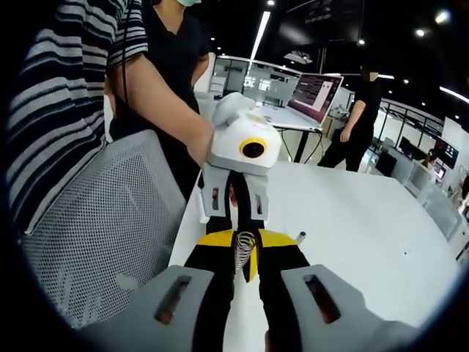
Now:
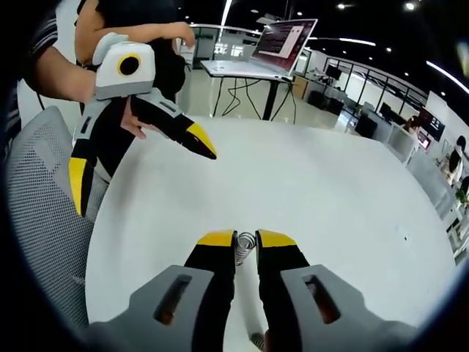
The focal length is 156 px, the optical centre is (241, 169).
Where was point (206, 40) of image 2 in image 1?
[235, 73]
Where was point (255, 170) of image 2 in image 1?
[296, 203]
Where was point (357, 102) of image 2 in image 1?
[378, 138]
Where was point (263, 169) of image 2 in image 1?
[301, 202]
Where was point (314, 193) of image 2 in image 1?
[335, 220]
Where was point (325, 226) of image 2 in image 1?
[342, 241]
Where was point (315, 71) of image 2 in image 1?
[339, 108]
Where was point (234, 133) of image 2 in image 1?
[278, 174]
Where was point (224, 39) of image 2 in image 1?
[253, 72]
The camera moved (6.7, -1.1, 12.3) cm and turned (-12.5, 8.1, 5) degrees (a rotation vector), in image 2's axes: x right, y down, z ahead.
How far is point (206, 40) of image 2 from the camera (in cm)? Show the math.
Same point in image 1: (235, 73)
Lens distortion: too large to triangulate
Estimated depth ≈ 356.3 cm
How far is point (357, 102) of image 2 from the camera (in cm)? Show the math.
Same point in image 1: (378, 138)
Lens distortion: too large to triangulate
Estimated depth ≈ 350.7 cm
